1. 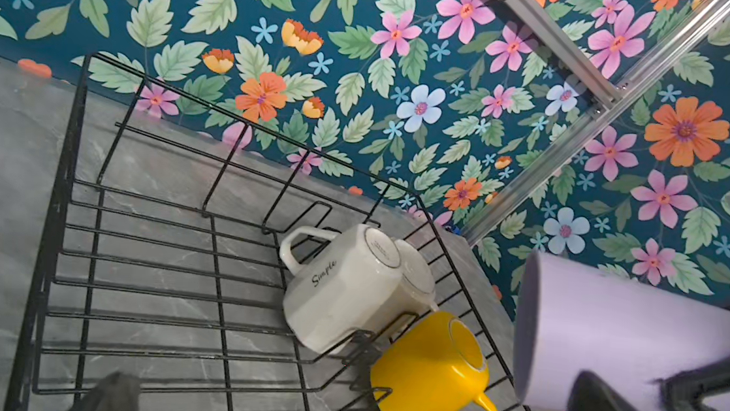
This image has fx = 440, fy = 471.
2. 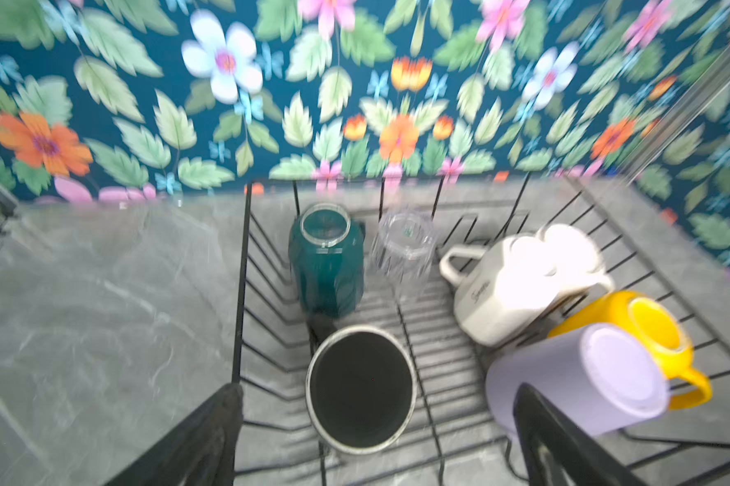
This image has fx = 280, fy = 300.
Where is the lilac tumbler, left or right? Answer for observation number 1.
right

